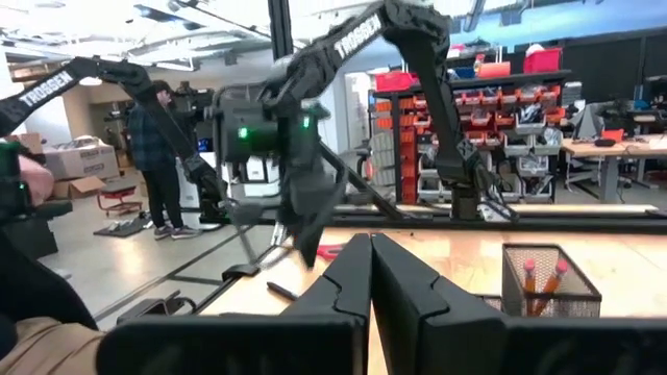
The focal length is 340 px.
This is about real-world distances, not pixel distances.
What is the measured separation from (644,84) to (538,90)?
2.36m

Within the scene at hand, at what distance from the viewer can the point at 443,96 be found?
0.58 m

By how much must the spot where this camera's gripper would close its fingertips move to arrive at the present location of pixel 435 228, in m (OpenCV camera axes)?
(0.193, 0.063, 0.572)

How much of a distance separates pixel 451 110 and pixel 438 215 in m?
0.23

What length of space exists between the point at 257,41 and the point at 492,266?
466.3cm

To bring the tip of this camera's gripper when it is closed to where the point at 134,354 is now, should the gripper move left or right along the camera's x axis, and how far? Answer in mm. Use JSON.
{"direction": "left", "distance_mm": 31}

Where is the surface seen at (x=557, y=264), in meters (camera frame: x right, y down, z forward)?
(0.211, 0.072, 0.316)

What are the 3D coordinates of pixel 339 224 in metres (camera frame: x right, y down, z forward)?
(0.010, 0.080, 0.747)

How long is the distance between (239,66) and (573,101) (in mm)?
4038

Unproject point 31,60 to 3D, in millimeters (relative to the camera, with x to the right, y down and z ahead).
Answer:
(-3741, -1577, 4104)

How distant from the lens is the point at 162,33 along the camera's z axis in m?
4.32

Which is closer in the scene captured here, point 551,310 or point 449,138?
point 551,310

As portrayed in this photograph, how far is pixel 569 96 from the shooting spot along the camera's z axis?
11.440 feet

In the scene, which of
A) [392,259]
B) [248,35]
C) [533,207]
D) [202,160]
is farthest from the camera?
[248,35]

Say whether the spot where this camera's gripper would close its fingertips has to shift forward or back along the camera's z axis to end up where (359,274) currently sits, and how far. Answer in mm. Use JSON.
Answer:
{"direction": "back", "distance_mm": 35}

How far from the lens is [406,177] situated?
8.133 feet

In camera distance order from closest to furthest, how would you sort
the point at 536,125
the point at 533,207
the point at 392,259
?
the point at 392,259, the point at 533,207, the point at 536,125

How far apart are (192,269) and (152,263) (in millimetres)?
445

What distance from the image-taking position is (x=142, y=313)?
1.215 feet

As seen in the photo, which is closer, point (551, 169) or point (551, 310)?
point (551, 310)

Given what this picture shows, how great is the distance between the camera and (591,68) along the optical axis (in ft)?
11.31

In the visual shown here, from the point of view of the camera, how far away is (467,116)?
2.16 m

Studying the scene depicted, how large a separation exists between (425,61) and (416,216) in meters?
0.31

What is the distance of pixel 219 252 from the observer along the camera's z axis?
2870mm

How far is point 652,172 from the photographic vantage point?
10.762ft

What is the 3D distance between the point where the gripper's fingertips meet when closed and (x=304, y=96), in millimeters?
325

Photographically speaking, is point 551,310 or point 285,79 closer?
point 551,310
